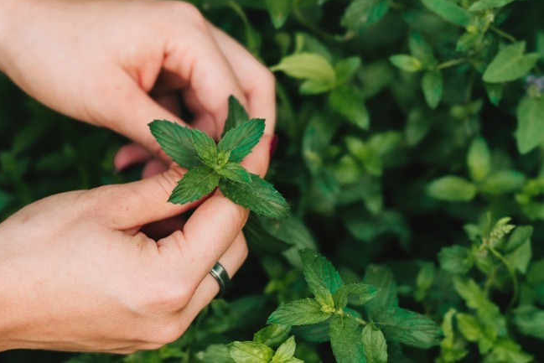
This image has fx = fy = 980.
The true length of the green leaf at pixel column 256, row 197, not its pixel size, is 31mm.
The direct distance between the green stem at pixel column 510, row 275 and the green leaf at pixel column 256, row 197 works out to 138mm.
